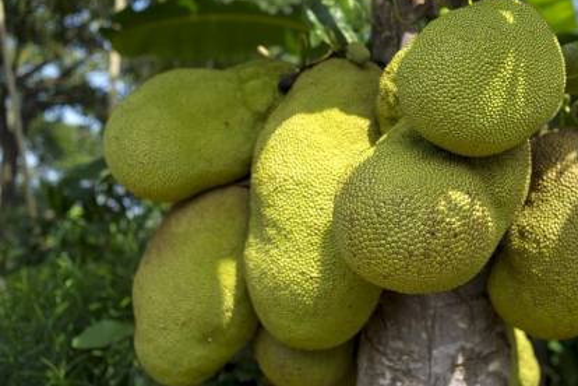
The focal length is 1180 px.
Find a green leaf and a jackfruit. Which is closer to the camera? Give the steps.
Green leaf: at (203, 31), depth ≈ 284.1 cm
Jackfruit: at (306, 207), depth ≈ 185.3 cm
Depths: 185.3 < 284.1
Closer: jackfruit
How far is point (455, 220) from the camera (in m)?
1.658
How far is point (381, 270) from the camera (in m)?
1.677
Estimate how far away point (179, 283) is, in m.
1.988
